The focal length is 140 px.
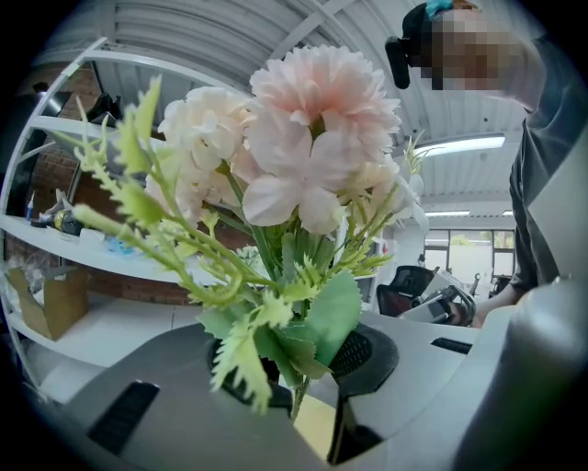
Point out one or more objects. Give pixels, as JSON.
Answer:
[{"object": "blooms", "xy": [312, 138]}]

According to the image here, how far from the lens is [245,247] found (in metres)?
0.739

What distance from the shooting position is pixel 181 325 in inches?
23.42
